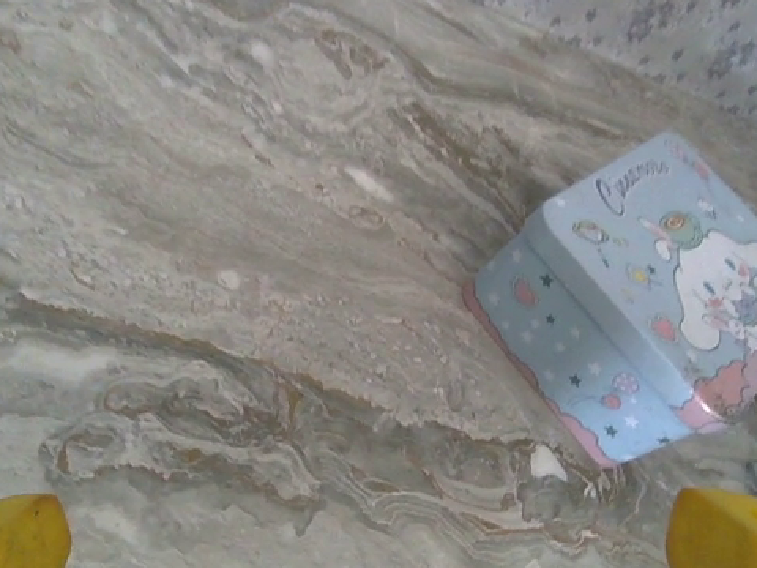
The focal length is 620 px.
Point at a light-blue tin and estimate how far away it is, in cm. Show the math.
Position in the image: (648, 302)
Edges: (553, 196), (738, 407)
Span in the image = sqrt((738 - 553)**2 + (407 - 196)**2) = 281 px
Real span ~ 12.5 cm
Depth = focal length * real span / span in the image = 620 * 12.5 / 281 = 27.6 cm
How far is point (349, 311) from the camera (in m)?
0.306
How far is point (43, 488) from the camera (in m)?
0.211
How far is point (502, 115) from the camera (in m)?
0.460
